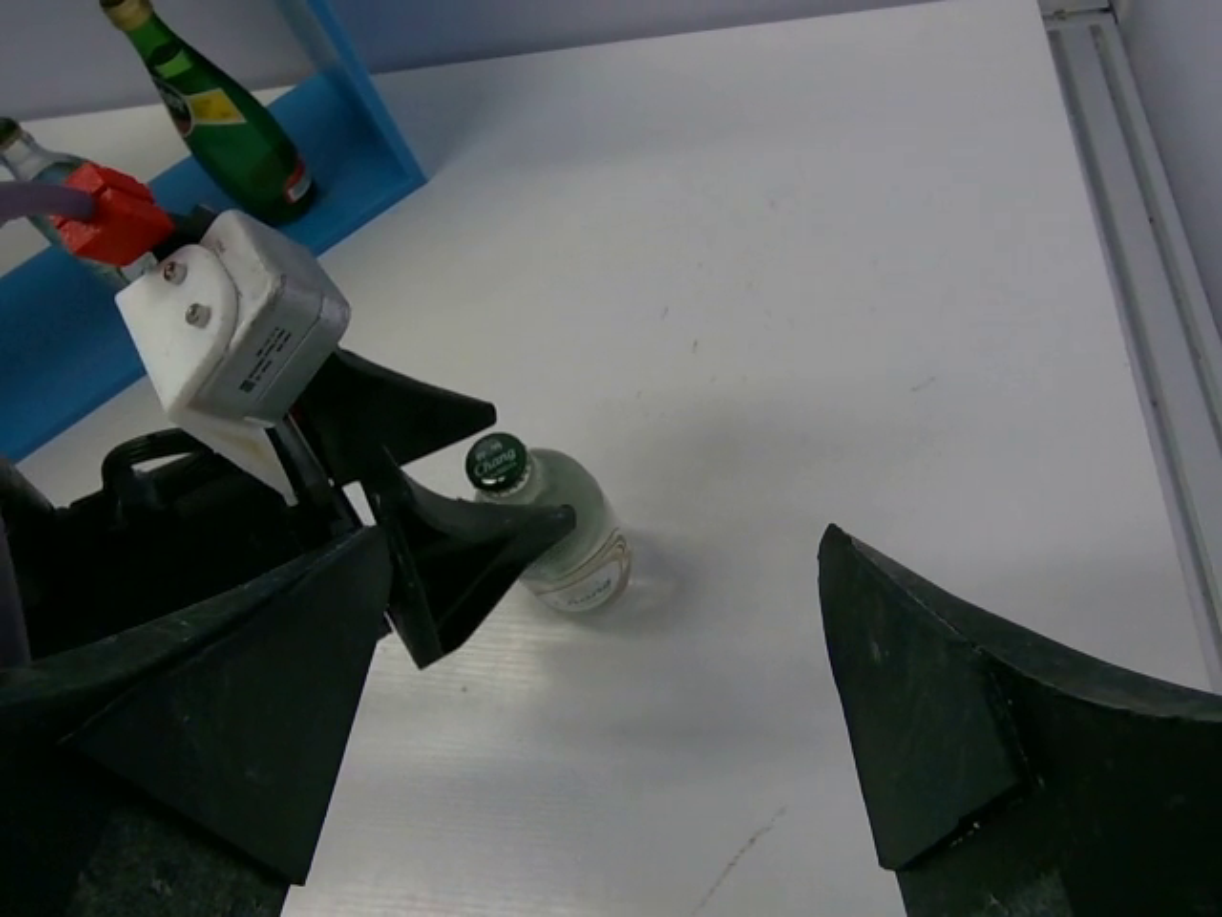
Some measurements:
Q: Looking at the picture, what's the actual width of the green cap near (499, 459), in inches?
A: Maybe 1.0 in.
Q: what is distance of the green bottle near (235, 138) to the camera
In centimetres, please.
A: Its depth is about 55.0 cm.
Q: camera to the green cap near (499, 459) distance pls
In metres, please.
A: Somewhere near 0.312 m.
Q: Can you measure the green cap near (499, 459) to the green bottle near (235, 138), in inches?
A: That's roughly 16.2 in.
